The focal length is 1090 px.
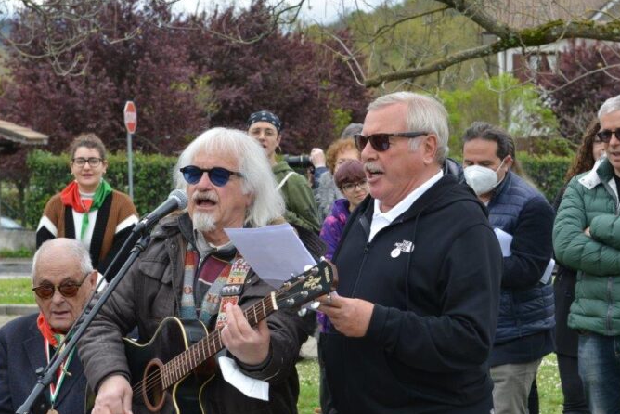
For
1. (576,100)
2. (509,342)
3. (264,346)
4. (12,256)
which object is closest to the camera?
(264,346)

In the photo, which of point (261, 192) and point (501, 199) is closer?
point (261, 192)

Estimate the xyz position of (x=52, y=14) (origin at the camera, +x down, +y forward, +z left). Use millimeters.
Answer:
(-2614, 14952, 3495)

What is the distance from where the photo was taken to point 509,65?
38.4m

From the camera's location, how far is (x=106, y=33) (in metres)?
28.3

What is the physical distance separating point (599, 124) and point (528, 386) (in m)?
1.46

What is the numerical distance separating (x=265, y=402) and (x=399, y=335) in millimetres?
662

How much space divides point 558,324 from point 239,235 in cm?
381

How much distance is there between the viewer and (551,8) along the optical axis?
11.6m

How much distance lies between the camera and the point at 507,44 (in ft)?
35.3

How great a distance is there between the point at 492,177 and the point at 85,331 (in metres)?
2.60

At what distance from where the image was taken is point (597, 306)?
5.45 metres

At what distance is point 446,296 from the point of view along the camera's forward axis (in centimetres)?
350

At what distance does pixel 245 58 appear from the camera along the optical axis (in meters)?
33.6

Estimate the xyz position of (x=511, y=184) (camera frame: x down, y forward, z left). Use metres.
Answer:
(-0.12, 5.85, -1.08)

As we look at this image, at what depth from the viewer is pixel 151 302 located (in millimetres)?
4028

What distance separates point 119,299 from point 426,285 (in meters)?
1.19

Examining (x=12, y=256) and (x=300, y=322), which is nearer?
(x=300, y=322)

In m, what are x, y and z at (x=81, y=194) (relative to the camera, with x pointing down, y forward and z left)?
(-0.09, 8.09, 1.68)

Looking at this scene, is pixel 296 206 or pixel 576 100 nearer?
pixel 296 206

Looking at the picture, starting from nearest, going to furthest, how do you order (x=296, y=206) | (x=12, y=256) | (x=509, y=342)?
(x=509, y=342)
(x=296, y=206)
(x=12, y=256)

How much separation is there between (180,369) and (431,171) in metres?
1.09

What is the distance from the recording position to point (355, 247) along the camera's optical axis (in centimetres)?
382
